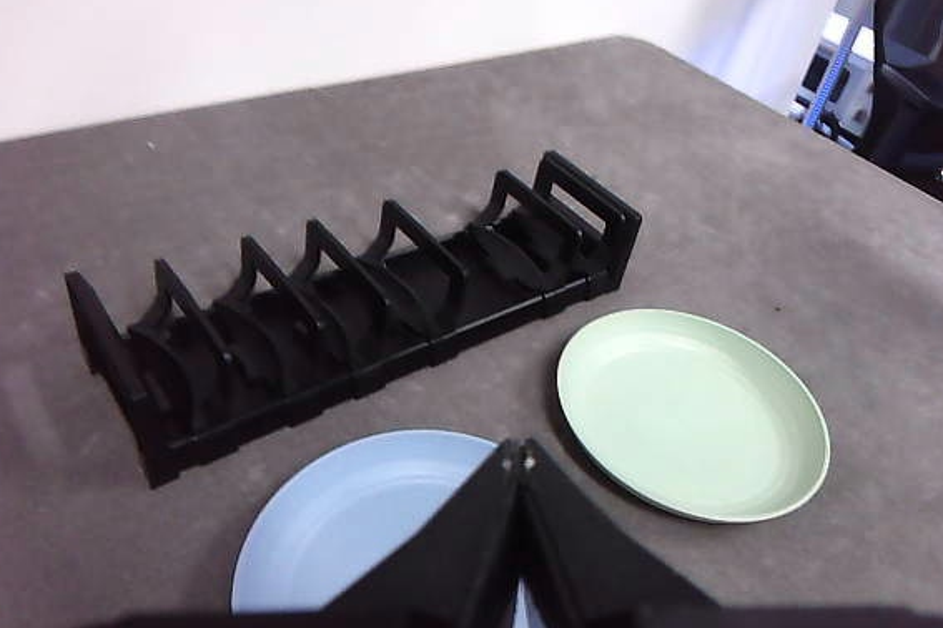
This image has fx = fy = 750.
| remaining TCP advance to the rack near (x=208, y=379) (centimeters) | 32.6 |
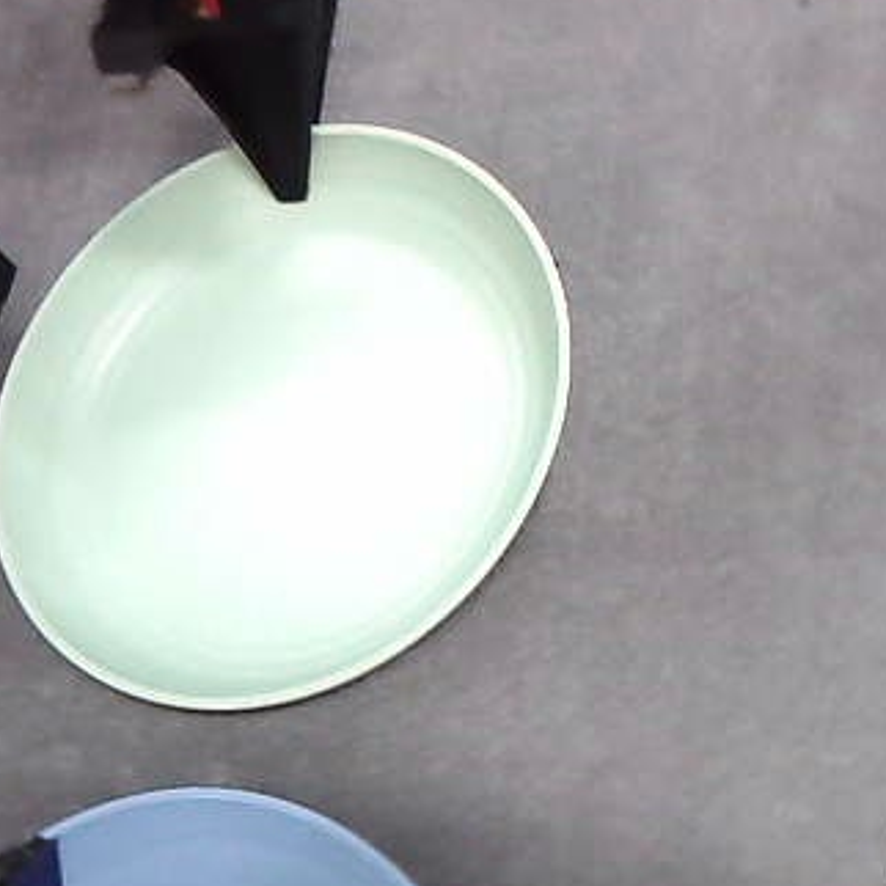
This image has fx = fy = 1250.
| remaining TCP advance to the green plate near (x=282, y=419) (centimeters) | 30.5 |
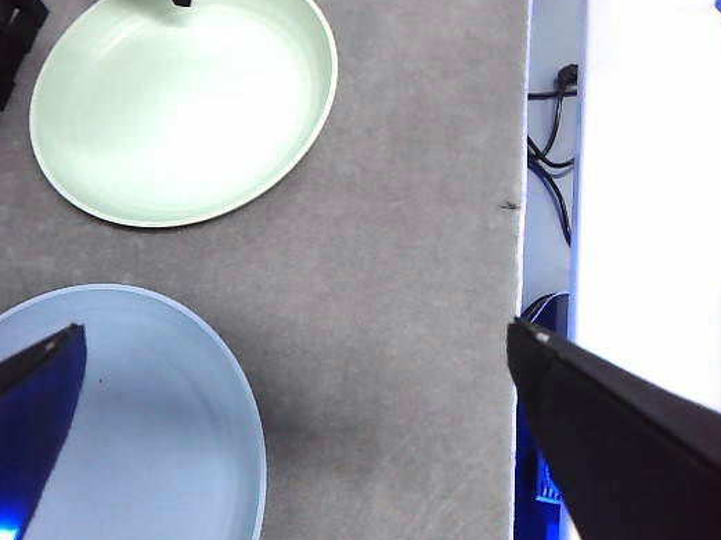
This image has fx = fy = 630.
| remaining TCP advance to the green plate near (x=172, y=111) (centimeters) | 30.2 |
